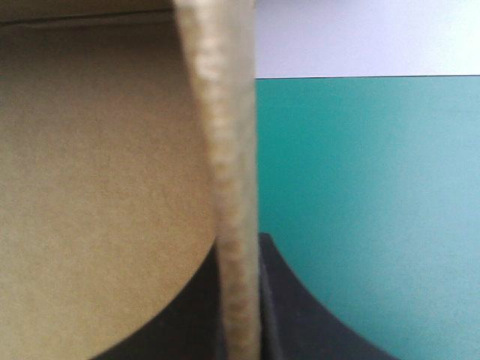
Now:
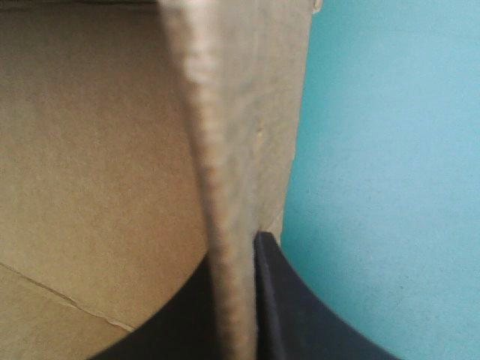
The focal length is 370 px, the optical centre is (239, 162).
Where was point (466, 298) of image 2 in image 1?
[458, 346]
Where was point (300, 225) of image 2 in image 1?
[313, 283]
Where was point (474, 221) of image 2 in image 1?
[463, 276]
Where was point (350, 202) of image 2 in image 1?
[355, 262]
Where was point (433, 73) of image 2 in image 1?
[421, 148]
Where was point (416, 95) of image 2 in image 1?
[408, 167]
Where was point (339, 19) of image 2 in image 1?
[342, 109]
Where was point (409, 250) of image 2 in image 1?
[407, 304]
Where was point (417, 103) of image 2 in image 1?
[408, 174]
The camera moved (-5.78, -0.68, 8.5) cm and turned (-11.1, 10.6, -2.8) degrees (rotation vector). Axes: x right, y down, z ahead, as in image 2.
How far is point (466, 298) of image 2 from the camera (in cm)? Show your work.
Same point in image 1: (458, 346)
Lens distortion: small
Without the rotation = (458, 346) rotated by (11.1, -10.6, 2.8) degrees = (356, 260)
Disparity in x = 356 - 466 = -110 px
Pixels from centre = 356 - 239 = 117 px
Depth = (focal length * move right - pixels from centre * move ahead) / disparity = (370 * (-5.78) - 117 * 8.5) / (-110) = (-2138.6 - 994.5) / (-110) = -3133.1 / (-110) = 28.5 cm
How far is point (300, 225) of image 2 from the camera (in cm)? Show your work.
Same point in image 1: (313, 283)
Lens distortion: small
Without the rotation = (313, 283) rotated by (11.1, -10.6, 2.8) degrees = (238, 208)
Disparity in x = 238 - 300 = -62 px
Pixels from centre = 238 - 239 = -1 px
Depth = (focal length * move right - pixels from centre * move ahead) / disparity = (370 * (-5.78) - (-1) * 8.5) / (-62) = (-2138.6 - (-8.5)) / (-62) = -2130.1 / (-62) = 34.4 cm
